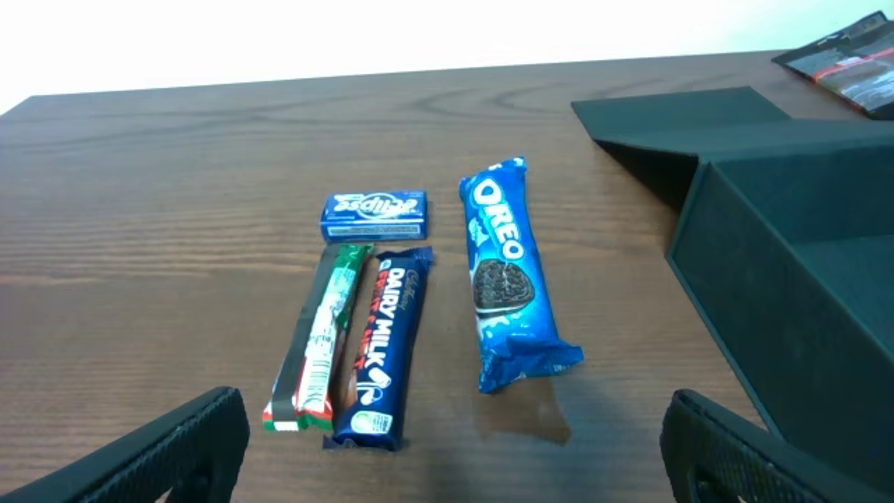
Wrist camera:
From the camera's view, a person staring at the Oreo packet at 525,351 hears 'look at the dark blue wrapper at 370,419'. Which way do they turn, left or right? Left.
Suppose the dark blue wrapper was accidentally set down in the Oreo packet at 525,351's spot. To return it, should it go left or right in this view? Left.
